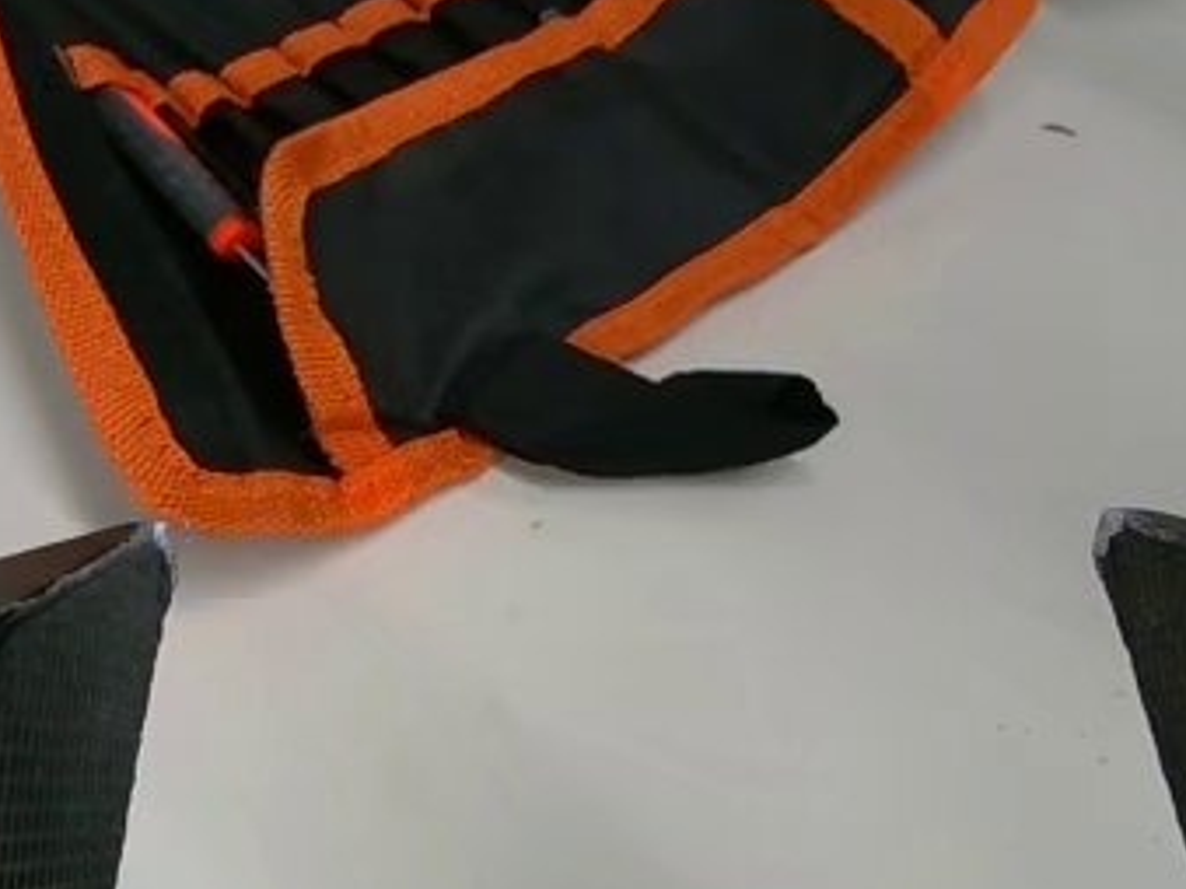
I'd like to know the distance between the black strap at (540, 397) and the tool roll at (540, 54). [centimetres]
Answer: Close to 8.1 centimetres.
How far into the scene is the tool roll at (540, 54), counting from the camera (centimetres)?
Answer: About 27.1 centimetres from the camera.
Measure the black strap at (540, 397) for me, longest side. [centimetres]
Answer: around 5.9 centimetres
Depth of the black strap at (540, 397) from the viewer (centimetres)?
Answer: 22.8 centimetres or so.
